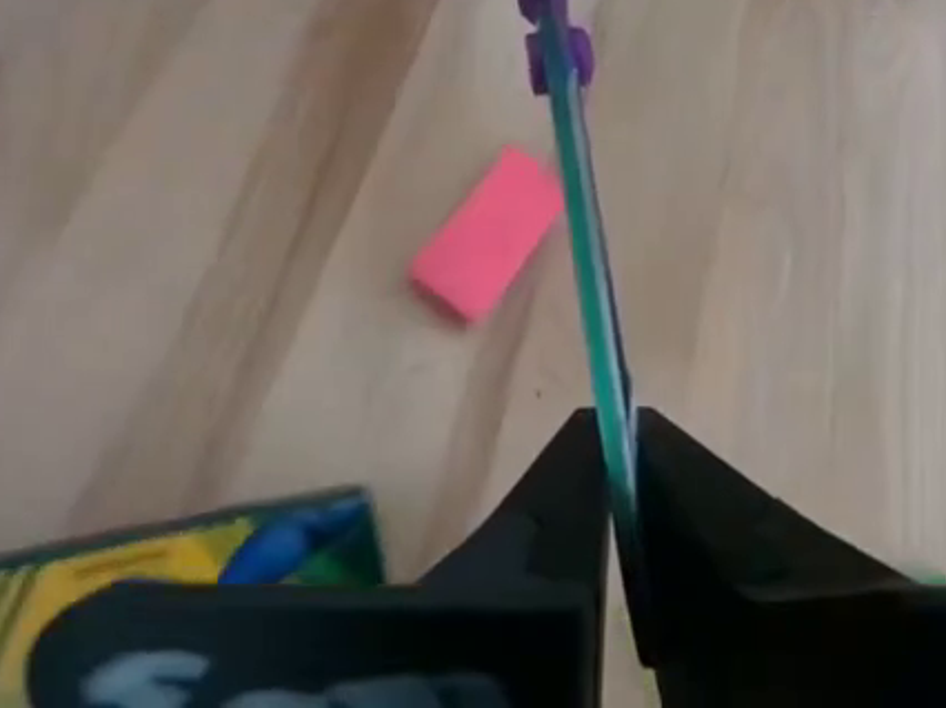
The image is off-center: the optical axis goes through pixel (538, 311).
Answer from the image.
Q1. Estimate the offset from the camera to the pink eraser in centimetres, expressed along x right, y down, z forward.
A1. [-1.6, -1.1, 16.3]

